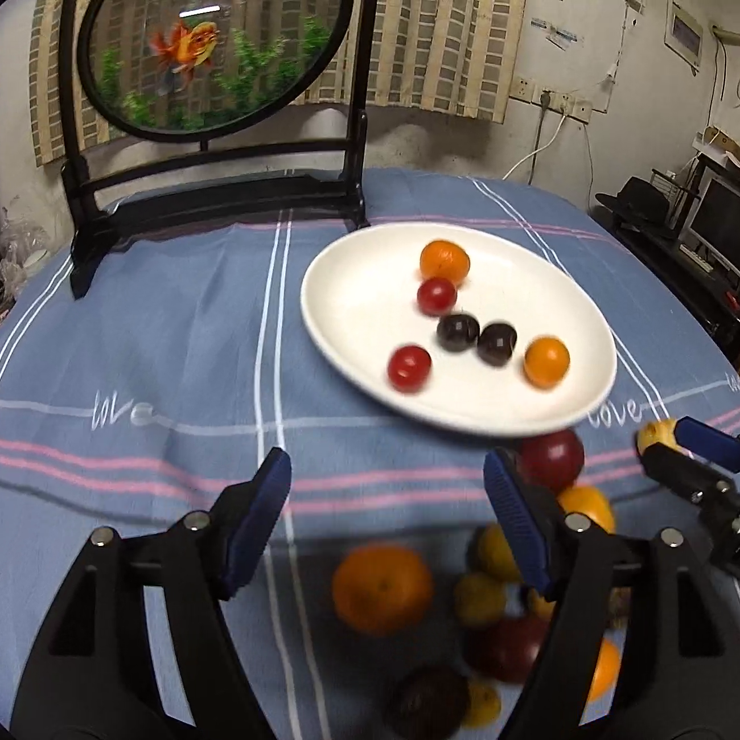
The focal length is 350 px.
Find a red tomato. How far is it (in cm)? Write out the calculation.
Location: (409, 369)
Edges: (388, 362), (429, 376)
Apparent size = √((429 − 388)² + (376 − 362)²) = 43 px
Physical size ≈ 2.6 cm
Distance = focal length × physical size / apparent size = 350 × 2.6 / 43 = 21.2 cm
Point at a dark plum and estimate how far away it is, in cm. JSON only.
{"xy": [551, 459], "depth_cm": 16.9}
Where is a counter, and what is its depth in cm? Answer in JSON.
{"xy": [102, 353], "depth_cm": 21.7}
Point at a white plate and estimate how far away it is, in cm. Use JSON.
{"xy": [364, 274], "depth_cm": 30.1}
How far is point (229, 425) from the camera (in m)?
0.20
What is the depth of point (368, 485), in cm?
18.2
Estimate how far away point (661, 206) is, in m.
0.82
